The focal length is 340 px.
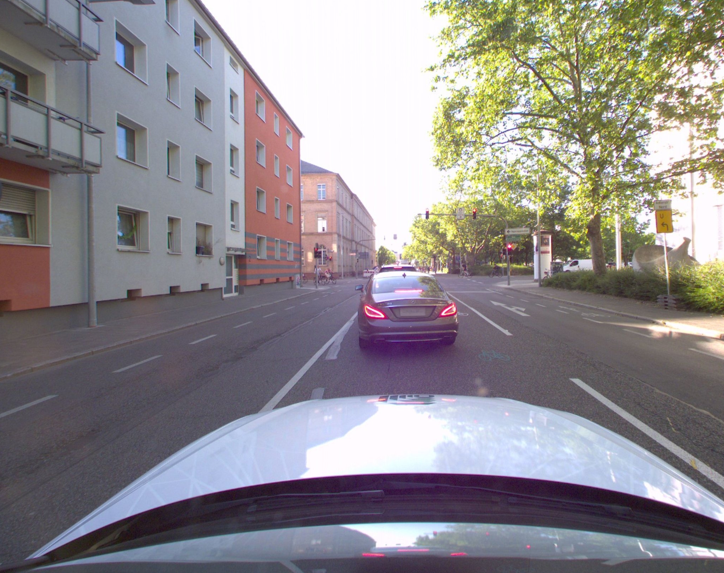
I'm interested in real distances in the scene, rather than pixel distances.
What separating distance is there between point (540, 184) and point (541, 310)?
35.5ft

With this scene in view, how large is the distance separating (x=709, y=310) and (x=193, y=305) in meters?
17.8

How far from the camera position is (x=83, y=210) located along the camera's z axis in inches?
391

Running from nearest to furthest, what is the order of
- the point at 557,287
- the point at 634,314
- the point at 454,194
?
the point at 634,314 < the point at 557,287 < the point at 454,194

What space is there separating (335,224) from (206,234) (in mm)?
29737

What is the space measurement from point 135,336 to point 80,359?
1.79m

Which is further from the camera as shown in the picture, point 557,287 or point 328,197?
point 328,197

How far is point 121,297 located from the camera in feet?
36.8

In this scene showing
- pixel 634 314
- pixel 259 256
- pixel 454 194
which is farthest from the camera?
pixel 454 194

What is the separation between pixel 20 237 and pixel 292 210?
18112 mm

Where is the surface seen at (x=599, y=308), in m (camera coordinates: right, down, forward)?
(8.43, 0.78, 11.33)

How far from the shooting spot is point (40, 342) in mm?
8370

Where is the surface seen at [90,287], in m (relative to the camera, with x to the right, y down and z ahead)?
(-7.06, -0.01, 10.00)

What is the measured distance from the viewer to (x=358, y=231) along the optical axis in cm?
6303

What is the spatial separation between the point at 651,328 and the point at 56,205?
14.9 m

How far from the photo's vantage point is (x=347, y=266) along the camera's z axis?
173ft

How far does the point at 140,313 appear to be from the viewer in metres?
12.3

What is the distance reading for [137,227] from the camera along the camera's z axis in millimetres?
12237

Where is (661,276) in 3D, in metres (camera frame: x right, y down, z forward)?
(10.16, -0.31, 10.54)

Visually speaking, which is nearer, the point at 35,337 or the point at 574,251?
the point at 35,337

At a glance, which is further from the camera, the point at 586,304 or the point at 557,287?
the point at 557,287

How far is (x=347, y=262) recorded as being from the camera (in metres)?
53.6

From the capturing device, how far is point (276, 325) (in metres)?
10.2
